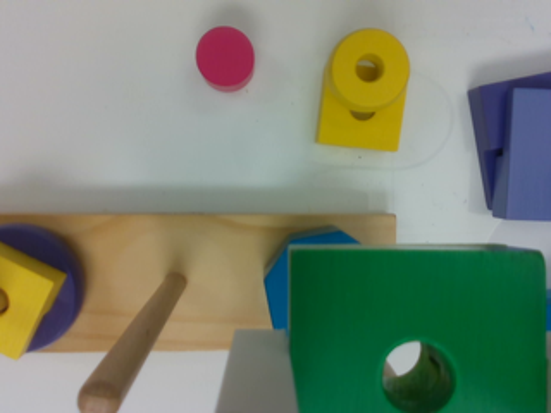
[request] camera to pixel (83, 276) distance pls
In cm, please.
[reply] 32.6 centimeters
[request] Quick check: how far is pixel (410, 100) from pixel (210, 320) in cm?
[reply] 19.2 centimeters
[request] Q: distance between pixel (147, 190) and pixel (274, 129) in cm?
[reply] 9.2 centimeters
